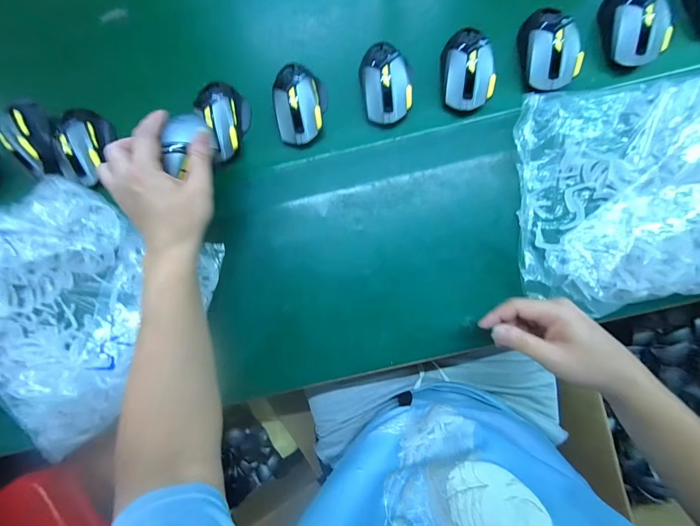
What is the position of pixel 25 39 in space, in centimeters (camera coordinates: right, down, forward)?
(-47.6, -32.7, 43.8)

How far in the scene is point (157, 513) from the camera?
0.782 ft

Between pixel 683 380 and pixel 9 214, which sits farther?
pixel 683 380

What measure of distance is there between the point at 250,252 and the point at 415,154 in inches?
10.44

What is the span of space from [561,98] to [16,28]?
762 millimetres

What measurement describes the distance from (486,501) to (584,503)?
0.264 ft

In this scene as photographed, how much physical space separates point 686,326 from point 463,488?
0.666m

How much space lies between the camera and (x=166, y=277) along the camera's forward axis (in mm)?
308

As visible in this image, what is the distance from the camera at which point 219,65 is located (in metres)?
0.587

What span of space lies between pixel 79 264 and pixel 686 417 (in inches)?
27.15

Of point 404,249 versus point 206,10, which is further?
point 206,10

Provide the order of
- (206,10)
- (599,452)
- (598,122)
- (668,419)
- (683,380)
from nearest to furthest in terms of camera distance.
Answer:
(668,419) → (598,122) → (599,452) → (206,10) → (683,380)

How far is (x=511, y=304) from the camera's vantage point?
1.068 ft

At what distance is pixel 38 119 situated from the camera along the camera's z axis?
1.328ft

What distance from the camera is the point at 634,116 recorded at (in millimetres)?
394

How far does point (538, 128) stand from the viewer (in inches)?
14.99

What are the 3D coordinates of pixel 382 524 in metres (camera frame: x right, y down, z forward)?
(0.027, 0.220, 0.252)

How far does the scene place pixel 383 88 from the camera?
0.400 meters

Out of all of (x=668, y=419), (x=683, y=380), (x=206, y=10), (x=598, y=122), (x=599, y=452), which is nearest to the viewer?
(x=668, y=419)

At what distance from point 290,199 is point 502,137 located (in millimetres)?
304

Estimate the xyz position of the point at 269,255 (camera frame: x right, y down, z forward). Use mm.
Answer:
(-110, -10, 406)

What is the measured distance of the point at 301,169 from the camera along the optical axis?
425mm

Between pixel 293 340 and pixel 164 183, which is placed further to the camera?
pixel 293 340
